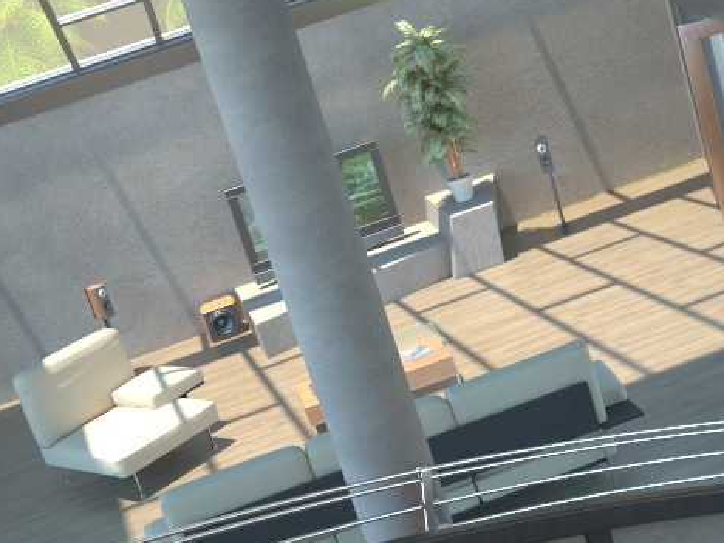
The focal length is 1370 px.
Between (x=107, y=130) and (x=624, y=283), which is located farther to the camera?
(x=107, y=130)

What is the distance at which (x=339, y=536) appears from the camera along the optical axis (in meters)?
8.00

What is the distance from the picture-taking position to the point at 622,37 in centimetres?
1420

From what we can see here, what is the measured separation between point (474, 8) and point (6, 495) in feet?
21.5

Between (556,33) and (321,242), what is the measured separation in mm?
9277

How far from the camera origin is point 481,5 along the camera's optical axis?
1388 centimetres

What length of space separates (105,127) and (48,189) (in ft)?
2.72

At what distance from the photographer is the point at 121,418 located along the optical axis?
10967mm

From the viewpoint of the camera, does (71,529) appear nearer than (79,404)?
Yes

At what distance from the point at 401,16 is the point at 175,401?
16.1 ft

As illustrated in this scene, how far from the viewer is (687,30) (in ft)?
36.2

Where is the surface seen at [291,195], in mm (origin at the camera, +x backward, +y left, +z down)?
(-5297, 271, -292)

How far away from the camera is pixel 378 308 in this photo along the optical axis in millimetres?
5537

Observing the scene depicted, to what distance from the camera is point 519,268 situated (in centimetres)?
1296

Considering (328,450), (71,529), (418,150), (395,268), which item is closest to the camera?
(328,450)

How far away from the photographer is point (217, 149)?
541 inches

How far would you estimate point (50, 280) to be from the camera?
45.1 feet

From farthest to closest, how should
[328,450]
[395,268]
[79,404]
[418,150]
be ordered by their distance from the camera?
[418,150]
[395,268]
[79,404]
[328,450]

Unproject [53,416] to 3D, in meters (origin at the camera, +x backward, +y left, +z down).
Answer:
(-10.94, 2.45, 1.16)

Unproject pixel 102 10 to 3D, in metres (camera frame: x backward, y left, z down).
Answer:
(-11.27, 2.11, -2.13)

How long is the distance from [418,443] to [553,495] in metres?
2.93

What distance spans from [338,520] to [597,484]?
1.64 meters

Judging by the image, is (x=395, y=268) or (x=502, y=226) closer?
(x=395, y=268)
